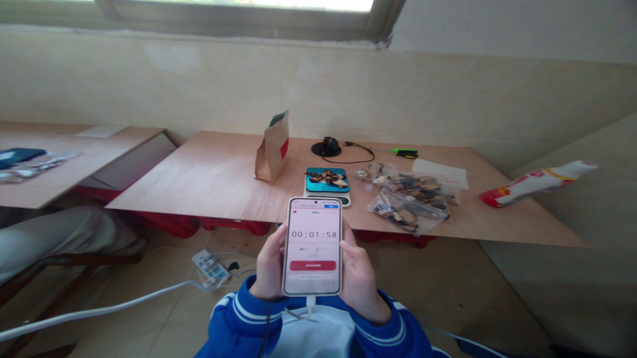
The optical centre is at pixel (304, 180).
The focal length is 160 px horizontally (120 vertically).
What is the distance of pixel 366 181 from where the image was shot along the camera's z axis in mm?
516

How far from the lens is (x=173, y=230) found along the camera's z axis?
0.90 metres

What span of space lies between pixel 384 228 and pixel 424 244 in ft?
2.63

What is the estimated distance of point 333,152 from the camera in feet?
2.10

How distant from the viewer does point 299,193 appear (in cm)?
47.8

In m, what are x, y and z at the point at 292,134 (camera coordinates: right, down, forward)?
(-0.050, -0.255, 0.664)

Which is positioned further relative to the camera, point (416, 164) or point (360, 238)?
point (360, 238)

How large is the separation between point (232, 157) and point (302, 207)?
491 mm

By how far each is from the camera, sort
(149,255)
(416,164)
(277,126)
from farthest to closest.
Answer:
(149,255) > (416,164) > (277,126)

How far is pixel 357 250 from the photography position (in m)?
0.19

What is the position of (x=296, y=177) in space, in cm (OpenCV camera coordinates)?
(-2.7, -1.2, 53.5)

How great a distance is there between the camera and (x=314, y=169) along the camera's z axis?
1.694 feet

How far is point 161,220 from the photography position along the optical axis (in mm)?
771

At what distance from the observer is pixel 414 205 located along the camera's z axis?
1.374 feet

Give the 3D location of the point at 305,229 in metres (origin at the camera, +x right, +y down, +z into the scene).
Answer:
(0.002, 0.090, 0.218)

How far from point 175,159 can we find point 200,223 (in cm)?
65.1

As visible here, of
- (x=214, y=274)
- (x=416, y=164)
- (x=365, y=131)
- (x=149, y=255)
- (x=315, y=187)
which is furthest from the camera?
(x=149, y=255)

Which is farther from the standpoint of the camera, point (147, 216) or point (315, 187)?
point (147, 216)

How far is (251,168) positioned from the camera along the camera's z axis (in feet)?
1.82

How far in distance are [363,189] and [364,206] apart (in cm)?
7.5

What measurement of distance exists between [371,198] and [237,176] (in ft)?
1.42

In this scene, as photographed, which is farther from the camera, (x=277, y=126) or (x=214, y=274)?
(x=214, y=274)

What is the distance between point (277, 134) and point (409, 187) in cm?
38.7
